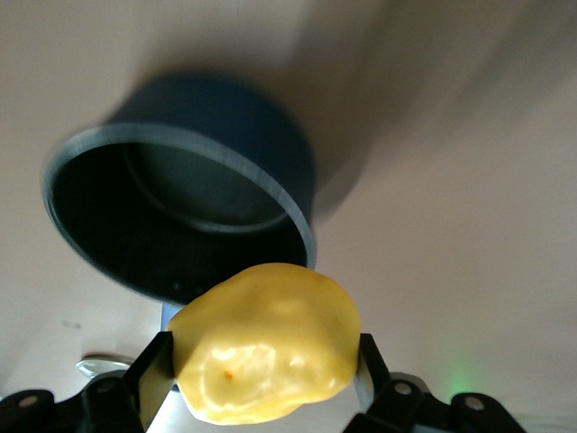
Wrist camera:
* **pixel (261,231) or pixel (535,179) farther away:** pixel (261,231)
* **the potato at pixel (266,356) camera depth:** 5.1 in
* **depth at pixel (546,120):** 8.6 in
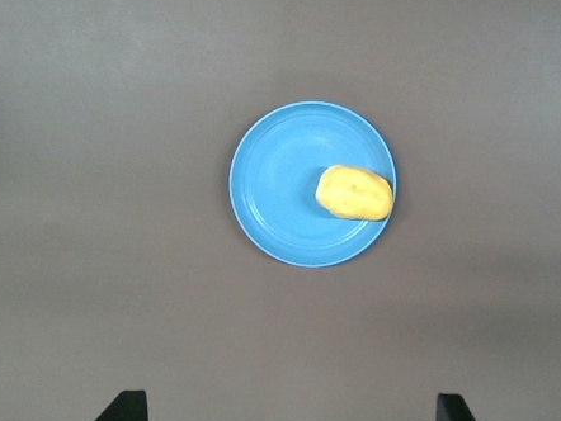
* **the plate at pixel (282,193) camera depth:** 24.0 in
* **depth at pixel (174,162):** 24.6 in
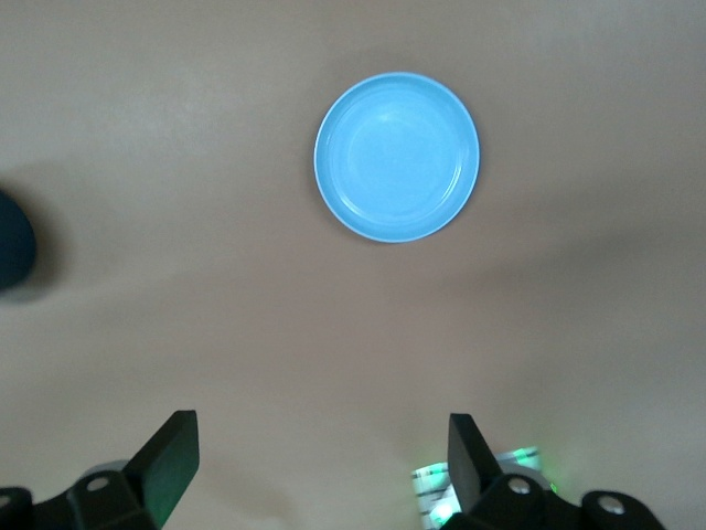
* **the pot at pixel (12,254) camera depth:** 21.3 in
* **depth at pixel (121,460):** 26.9 in
